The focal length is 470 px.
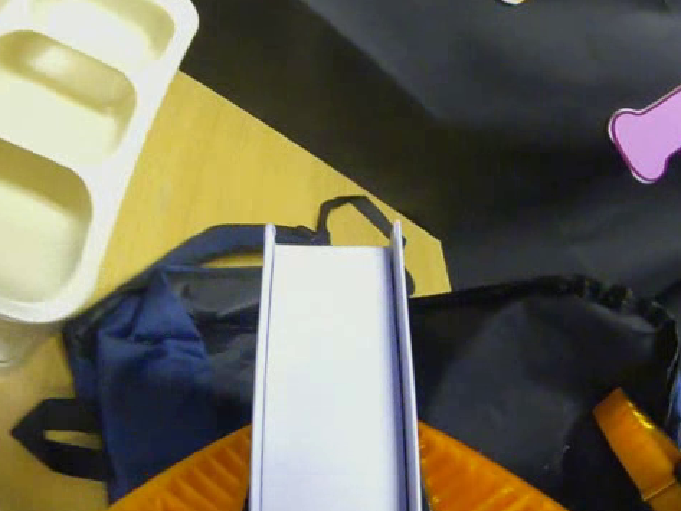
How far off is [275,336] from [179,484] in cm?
5.3

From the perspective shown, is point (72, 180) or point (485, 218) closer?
point (72, 180)

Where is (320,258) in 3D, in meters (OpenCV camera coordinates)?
(-0.006, 0.001, 0.136)

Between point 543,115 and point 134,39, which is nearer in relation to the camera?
point 134,39

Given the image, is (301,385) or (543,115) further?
(543,115)

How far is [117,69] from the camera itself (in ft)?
0.670

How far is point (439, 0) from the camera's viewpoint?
41.4cm

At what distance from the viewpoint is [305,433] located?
0.104 metres

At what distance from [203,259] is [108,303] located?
10.5 cm

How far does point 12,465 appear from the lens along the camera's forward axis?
0.205 metres

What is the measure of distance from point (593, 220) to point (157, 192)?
0.587 metres

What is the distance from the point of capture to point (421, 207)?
69.3 centimetres

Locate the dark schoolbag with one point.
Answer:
[534,363]

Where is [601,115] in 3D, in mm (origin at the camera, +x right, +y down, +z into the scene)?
(345, -204, 503)

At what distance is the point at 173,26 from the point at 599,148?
0.557m

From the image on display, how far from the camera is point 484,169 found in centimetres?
60.3

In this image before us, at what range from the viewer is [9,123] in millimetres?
165

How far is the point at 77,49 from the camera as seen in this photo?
187 millimetres

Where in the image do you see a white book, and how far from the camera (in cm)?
(333, 435), 10.4 cm
